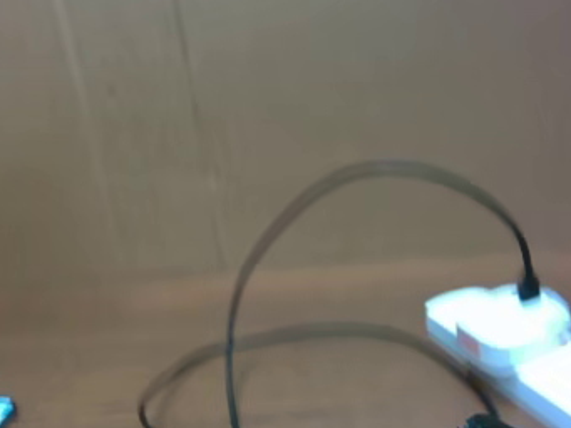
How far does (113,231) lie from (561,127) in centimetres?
50.2

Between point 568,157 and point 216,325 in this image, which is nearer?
point 216,325

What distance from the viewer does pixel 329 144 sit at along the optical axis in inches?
23.89

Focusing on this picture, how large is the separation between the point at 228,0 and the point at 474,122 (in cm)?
27.9

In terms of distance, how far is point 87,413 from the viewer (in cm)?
42.6

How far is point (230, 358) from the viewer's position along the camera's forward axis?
47.9 cm

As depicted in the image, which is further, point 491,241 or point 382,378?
point 491,241

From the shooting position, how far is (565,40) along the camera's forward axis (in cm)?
55.4

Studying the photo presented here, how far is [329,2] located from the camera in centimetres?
56.4

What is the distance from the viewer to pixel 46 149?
64.5 cm

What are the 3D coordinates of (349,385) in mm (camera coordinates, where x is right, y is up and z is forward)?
(48, -134, 429)

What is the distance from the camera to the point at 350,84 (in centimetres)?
58.5

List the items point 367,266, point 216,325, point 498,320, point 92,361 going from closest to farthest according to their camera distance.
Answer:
point 498,320 → point 92,361 → point 216,325 → point 367,266

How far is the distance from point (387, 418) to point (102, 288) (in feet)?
1.354

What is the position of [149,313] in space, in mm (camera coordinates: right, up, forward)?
(-151, -111, 584)

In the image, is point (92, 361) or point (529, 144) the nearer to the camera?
point (92, 361)

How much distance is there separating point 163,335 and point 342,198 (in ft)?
0.813

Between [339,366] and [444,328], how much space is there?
0.088 metres

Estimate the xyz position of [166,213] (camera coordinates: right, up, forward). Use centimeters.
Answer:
(-14.6, 0.1, 65.3)

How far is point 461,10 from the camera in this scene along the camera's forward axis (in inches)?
21.85

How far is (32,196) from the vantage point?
0.667 m

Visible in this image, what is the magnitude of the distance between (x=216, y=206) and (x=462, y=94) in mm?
284

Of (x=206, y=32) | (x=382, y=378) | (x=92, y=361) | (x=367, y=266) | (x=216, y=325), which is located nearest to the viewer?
(x=382, y=378)
